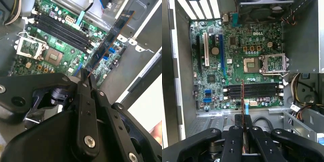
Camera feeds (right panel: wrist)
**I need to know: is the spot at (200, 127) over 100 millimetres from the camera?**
Yep.

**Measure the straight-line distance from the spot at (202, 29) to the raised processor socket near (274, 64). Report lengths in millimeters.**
Roughly 219 millimetres.

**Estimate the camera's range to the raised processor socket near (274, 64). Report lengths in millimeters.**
Roughly 375 millimetres.

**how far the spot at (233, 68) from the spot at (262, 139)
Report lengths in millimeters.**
Roughly 283 millimetres.

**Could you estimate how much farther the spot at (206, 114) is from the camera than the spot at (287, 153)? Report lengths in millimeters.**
Roughly 272 millimetres.

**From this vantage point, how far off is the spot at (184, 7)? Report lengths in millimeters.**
Roughly 278 millimetres.

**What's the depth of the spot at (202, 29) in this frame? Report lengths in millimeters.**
Roughly 351 millimetres.

